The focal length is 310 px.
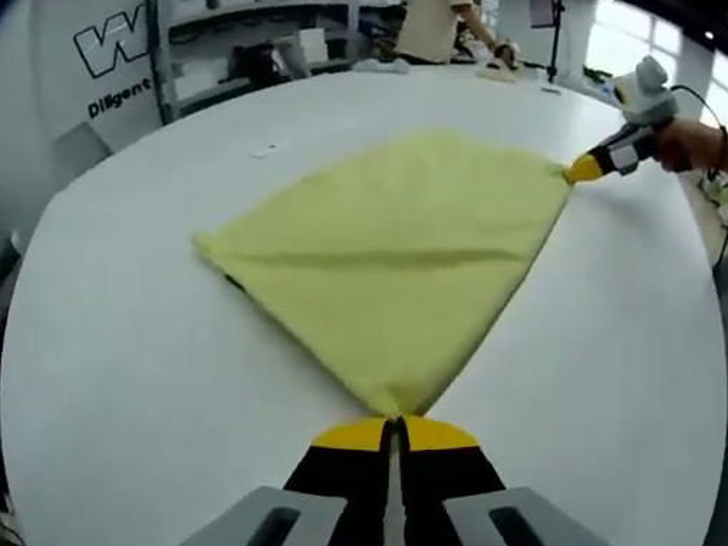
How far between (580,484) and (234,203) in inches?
13.77

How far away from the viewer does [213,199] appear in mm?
298

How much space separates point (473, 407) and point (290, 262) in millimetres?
145

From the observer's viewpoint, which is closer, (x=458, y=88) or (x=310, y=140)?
(x=310, y=140)

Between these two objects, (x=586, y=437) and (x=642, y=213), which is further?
(x=642, y=213)

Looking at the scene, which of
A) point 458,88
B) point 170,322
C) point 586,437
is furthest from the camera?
point 458,88

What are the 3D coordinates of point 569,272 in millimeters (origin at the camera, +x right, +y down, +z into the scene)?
(156, -2, 195)

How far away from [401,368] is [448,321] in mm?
42

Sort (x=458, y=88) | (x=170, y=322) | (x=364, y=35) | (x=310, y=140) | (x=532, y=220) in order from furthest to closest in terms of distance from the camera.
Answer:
(x=364, y=35)
(x=458, y=88)
(x=310, y=140)
(x=532, y=220)
(x=170, y=322)

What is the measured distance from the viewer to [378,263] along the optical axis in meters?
0.201

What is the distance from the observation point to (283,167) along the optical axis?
0.337 meters

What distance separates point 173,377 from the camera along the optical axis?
15.1cm

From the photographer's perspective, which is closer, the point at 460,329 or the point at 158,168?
the point at 460,329

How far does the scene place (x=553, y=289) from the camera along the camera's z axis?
184 mm

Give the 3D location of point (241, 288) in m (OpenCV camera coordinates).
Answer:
(-0.085, 0.010, 0.200)

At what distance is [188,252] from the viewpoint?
0.768ft

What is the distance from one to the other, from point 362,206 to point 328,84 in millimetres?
750

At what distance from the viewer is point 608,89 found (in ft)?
7.028

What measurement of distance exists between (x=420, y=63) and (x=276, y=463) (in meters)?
1.725

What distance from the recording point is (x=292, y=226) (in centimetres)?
23.7

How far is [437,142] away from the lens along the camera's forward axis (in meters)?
0.370

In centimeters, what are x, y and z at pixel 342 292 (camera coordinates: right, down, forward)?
(-1.3, 1.2, 18.5)

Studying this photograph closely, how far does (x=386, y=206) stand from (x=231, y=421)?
0.649 ft
